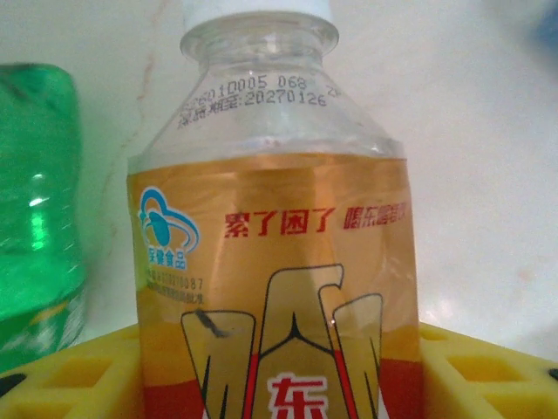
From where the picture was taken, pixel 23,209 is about 8.8 cm away.
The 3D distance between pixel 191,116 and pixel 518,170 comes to 12.2 cm.
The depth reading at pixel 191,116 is 7.5 cm.
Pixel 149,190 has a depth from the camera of 6.6 cm.
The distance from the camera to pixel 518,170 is 12.9 cm.
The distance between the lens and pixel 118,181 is 13.0 cm.
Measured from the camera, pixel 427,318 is 13.7 cm away.
